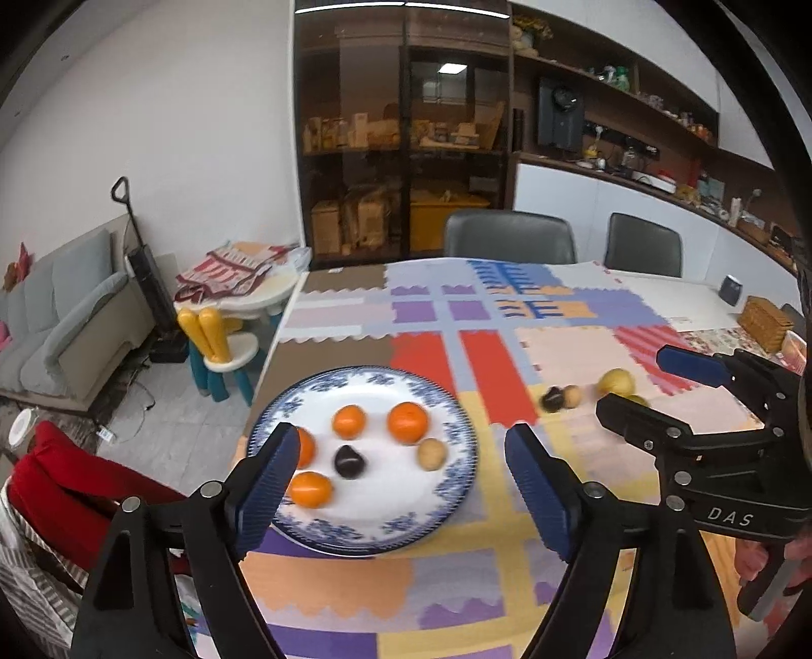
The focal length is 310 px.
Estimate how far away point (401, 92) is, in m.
0.88
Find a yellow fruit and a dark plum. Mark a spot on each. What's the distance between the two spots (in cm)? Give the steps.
Yellow fruit: pixel (615, 383), depth: about 29.6 cm
Dark plum: pixel (349, 460), depth: about 24.9 cm
Offset in the image plane: about 29.5 cm
Depth offset = 29.6 - 24.9 = 4.7 cm
Distance = sqrt(offset in the image plane^2 + depth offset^2) = sqrt(29.5^2 + 4.7^2) = 29.9 cm
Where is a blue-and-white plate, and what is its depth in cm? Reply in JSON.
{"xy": [457, 477], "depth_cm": 24.9}
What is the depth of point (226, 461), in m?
1.03
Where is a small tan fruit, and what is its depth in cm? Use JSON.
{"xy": [572, 396], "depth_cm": 31.2}
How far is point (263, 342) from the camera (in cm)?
140.3
